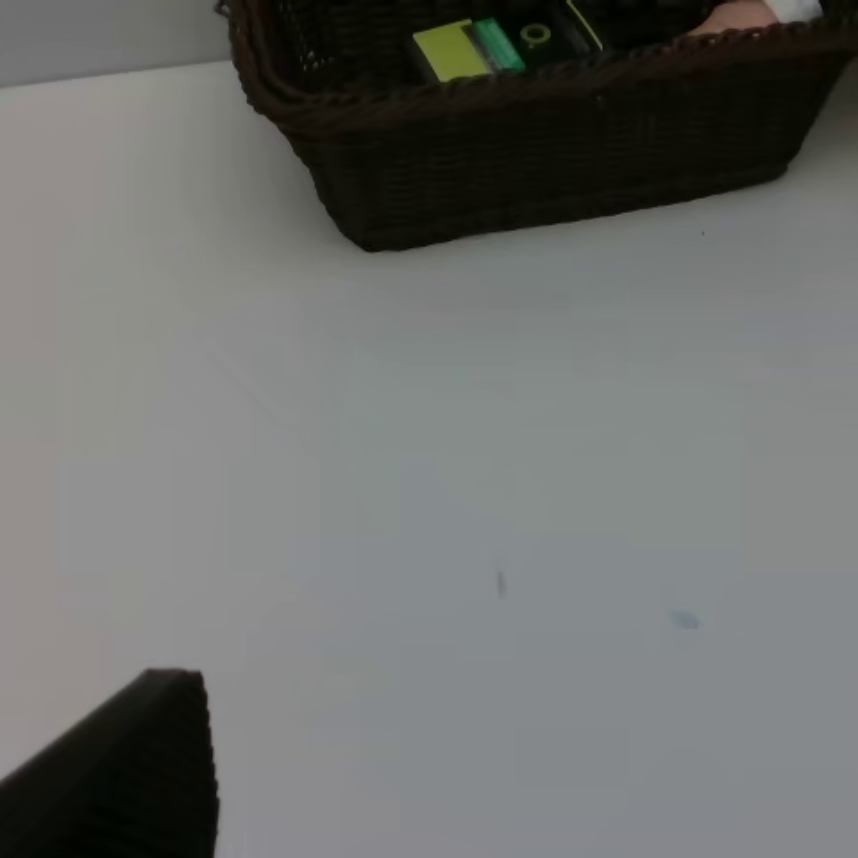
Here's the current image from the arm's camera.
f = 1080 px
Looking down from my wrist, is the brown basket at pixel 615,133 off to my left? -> no
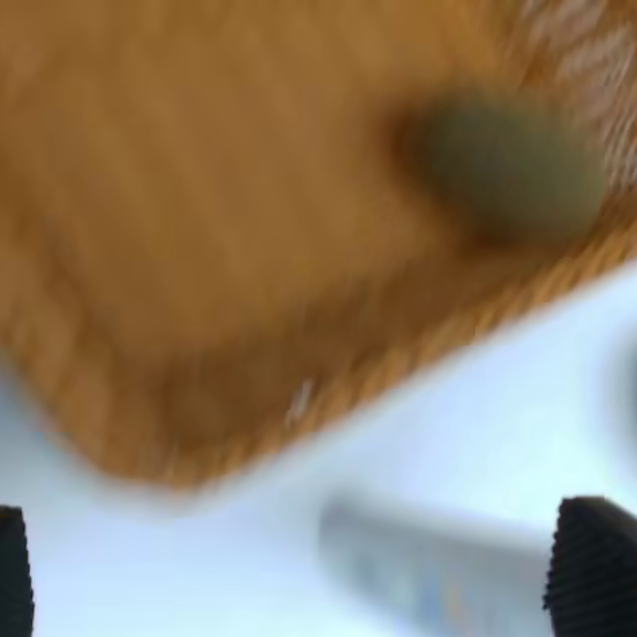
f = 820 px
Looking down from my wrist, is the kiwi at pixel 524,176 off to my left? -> no
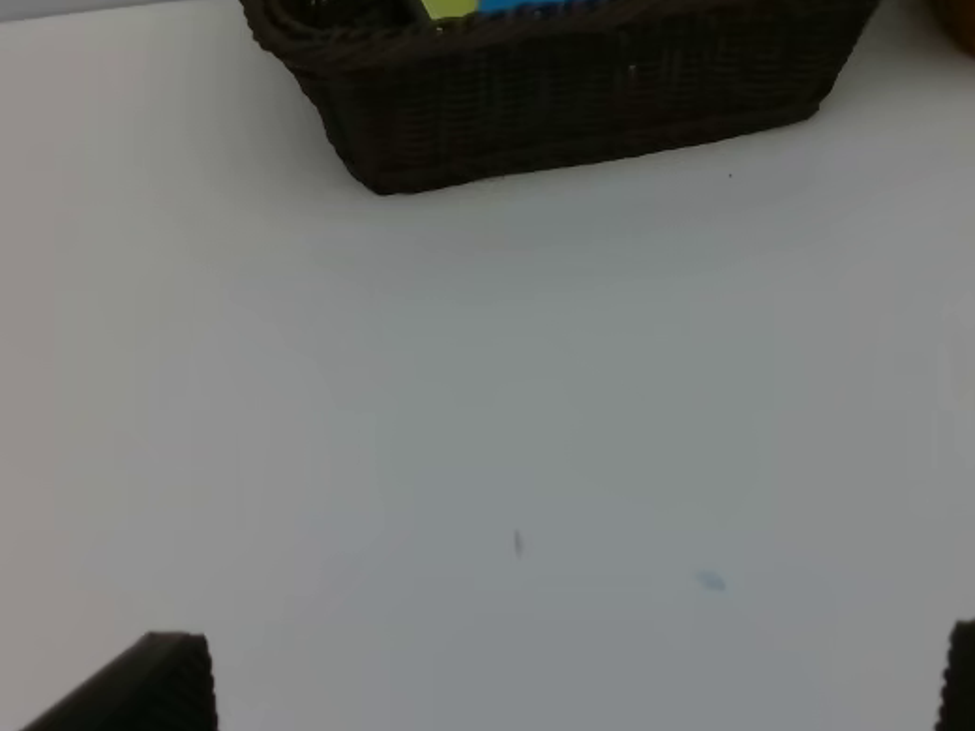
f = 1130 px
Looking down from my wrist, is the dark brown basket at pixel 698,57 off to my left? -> no
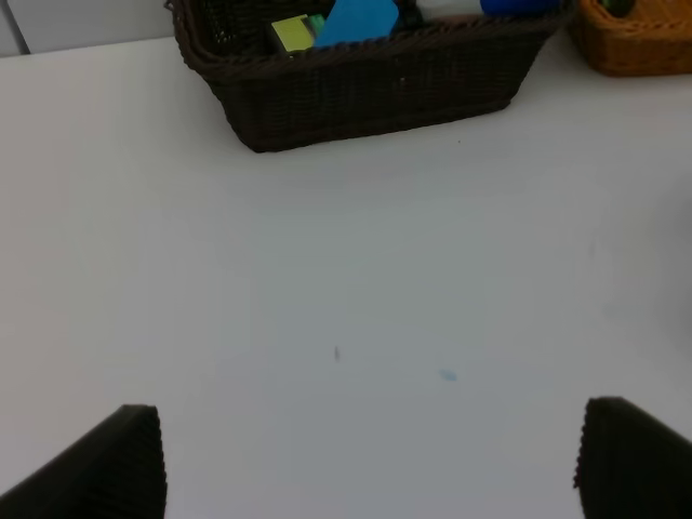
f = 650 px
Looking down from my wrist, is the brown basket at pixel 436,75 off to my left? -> no
